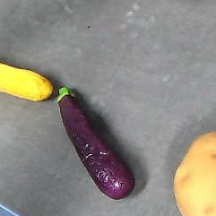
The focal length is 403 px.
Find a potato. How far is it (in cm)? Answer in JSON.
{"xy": [213, 181], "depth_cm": 34.3}
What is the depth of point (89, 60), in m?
0.52
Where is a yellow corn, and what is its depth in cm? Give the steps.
Location: (11, 78)
Edge pixels: (7, 93), (14, 67)
Size in the image = √((14 − 7)² + (93 − 67)²) = 27 px
Physical size ≈ 3.5 cm
Distance from the camera = focal length × physical size / size in the image = 403 × 3.5 / 27 = 52.2 cm
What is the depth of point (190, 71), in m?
0.46
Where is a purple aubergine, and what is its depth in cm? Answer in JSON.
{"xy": [95, 148], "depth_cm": 42.2}
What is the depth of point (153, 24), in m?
0.51
